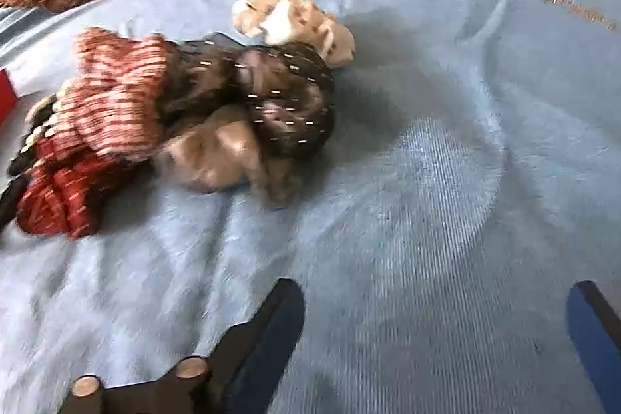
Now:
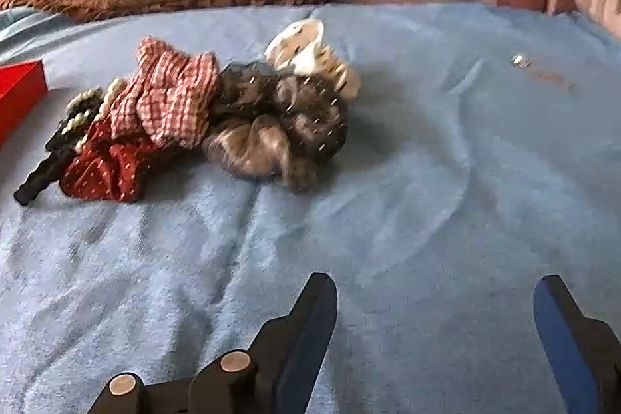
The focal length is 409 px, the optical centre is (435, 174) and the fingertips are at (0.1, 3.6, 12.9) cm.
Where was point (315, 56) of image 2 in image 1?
[291, 16]
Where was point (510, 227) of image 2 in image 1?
[557, 232]
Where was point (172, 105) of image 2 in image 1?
[113, 113]
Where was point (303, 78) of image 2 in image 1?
[273, 49]
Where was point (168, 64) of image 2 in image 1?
[107, 59]
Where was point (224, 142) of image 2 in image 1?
[176, 152]
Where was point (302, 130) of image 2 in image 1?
[274, 121]
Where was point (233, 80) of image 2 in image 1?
[184, 65]
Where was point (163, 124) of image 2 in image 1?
[104, 139]
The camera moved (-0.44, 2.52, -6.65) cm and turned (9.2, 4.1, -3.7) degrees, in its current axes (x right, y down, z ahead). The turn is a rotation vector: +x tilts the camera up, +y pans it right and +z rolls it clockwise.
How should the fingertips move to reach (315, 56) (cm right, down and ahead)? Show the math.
Match in image 1: (291, 16)
Lens distortion: too large to triangulate
Estimated depth ≈ 27.7 cm
Right of the camera ≈ -8.6 cm
Down from the camera ≈ -8.5 cm
From the fingertips = (right, down, depth) - fingertips = (-8.6, -8.5, 27.7) - (0.1, 3.6, 12.9) = (-8.7, -12.1, 14.8) cm
Between the fingers? no
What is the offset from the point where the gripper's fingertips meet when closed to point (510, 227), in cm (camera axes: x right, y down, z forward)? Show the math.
Match in image 1: (557, 232)
Lens distortion: small
With the camera's turn undone = (557, 232) rotated by (-9.2, -4.1, 3.7) degrees = (523, 306)
Parallax in y = 306 - 227 = 79 px
Pixels from centre = 306 - 174 = 132 px
Depth = (focal length · move down - pixels from centre · move ahead) / parallax = (409 · 2.52 - 132 · (-6.65)) / 79 = (1030.68 - (-877.8)) / 79 = 1908.48 / 79 = 24.2 cm
Right of the camera ≈ 4.6 cm
Down from the camera ≈ 3.2 cm
From the fingertips = (right, down, depth) - fingertips = (4.6, 3.2, 24.2) - (0.1, 3.6, 12.9) = (4.5, -0.4, 11.3) cm
Between the fingers? no
